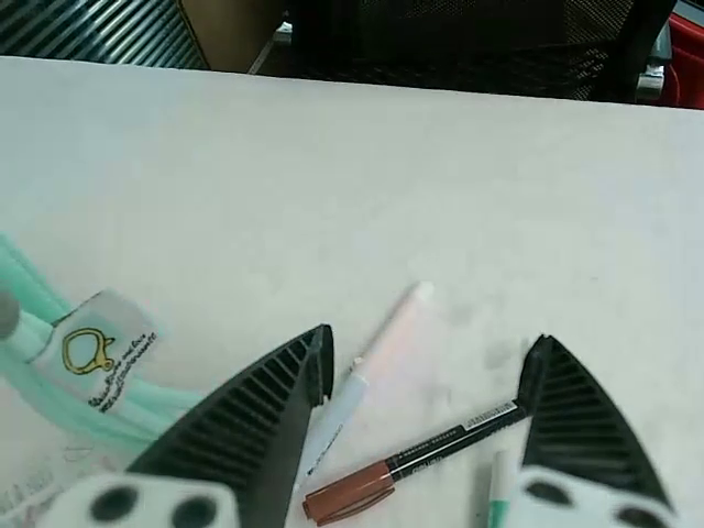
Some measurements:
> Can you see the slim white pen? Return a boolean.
true
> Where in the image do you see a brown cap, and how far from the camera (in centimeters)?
(x=353, y=492), 21.9 cm
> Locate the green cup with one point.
no green cup in view
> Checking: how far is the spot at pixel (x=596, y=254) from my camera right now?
30.0 cm
